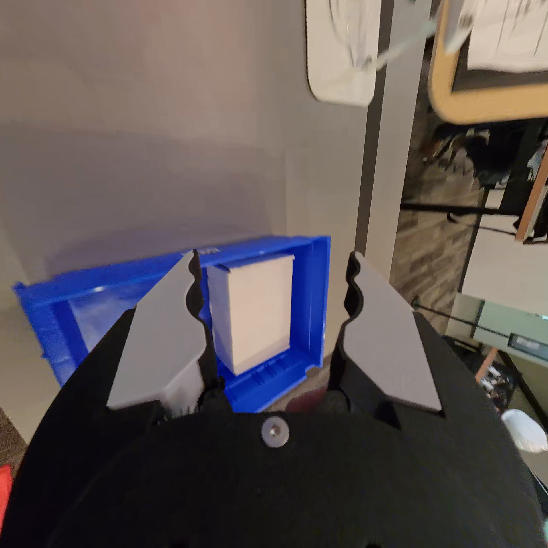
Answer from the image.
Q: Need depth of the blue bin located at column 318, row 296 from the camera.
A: approximately 33.3 cm
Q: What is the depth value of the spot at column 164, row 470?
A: approximately 4.4 cm
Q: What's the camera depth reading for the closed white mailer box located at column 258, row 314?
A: approximately 31.3 cm
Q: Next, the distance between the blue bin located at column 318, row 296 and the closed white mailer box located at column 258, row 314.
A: approximately 9.2 cm
